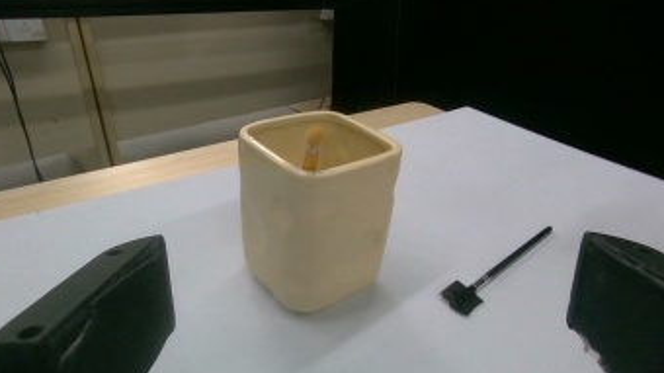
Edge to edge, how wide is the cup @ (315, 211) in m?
0.098 metres

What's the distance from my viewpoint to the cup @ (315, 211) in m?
0.232 metres

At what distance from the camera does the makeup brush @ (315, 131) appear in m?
0.201 metres

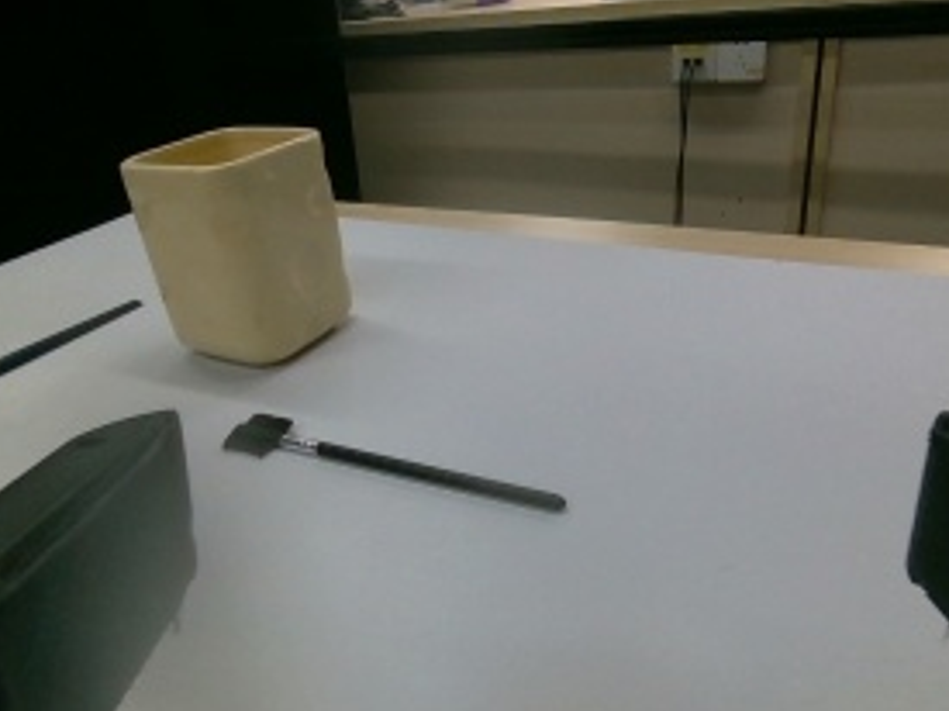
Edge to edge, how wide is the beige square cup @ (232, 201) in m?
0.099 metres

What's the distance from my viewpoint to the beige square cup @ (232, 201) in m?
0.354 metres

